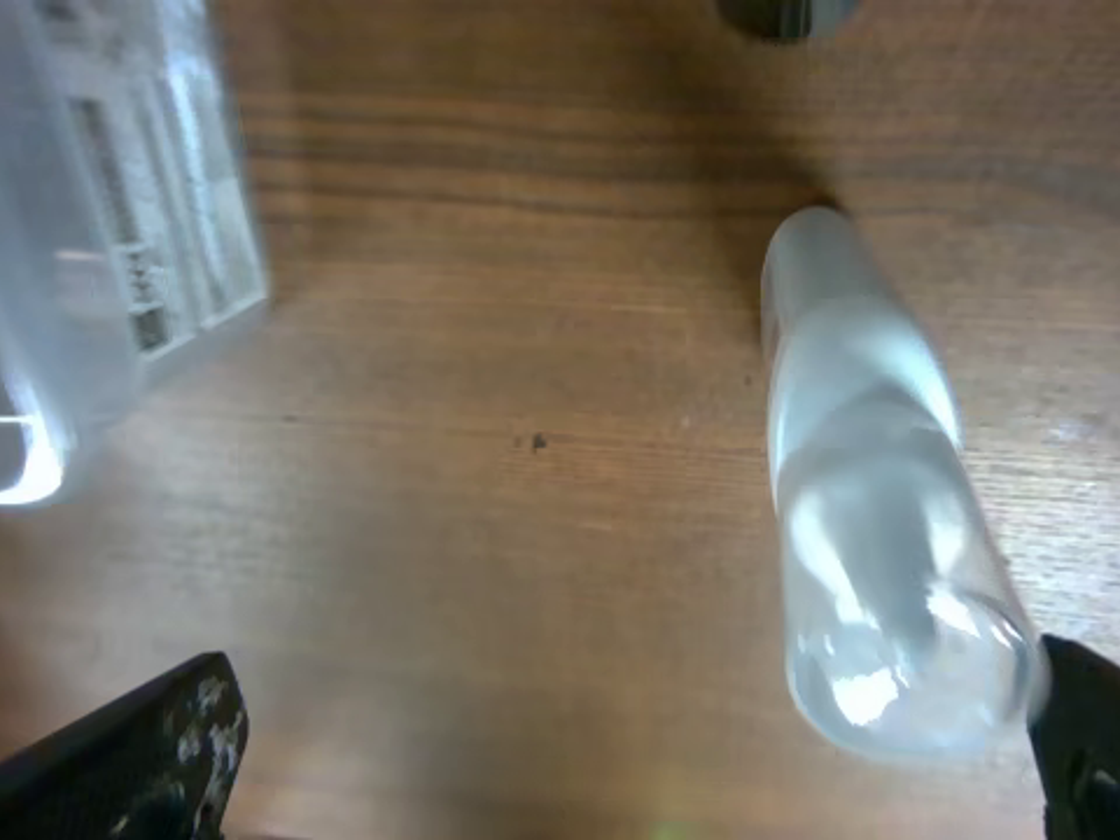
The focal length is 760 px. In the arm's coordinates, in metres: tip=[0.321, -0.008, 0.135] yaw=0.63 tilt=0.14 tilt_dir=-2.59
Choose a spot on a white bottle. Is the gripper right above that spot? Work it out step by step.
White bottle: pixel (915, 652)
Spot straight below the gripper: (676, 340)
Gap right in the image ≈ 0.037 m
Gap up in the image ≈ 0.009 m (as if seen from straight overhead; perspective puts the point's pixel below the landing spot)
Image right, in the arm's axes = (cos(yaw), sin(yaw)) = (cos(0.63), sin(0.63)) = (0.808, 0.589)
Image up, in the arm's axes = (-sin(yaw), cos(yaw)) = (-0.589, 0.808)
Move = gap right × image right + gap up × image up = 0.037 × (0.808, 0.589) + 0.009 × (-0.589, 0.808) = (0.025, 0.029) m
New position = tip + move = (0.321, -0.008) + (0.025, 0.029) = (0.346, 0.021) m
Distance to move = √(0.025² + 0.029²) = 0.038 m
Lined up (within 0.02 m)? 0.038 ≥ 0.02, so no
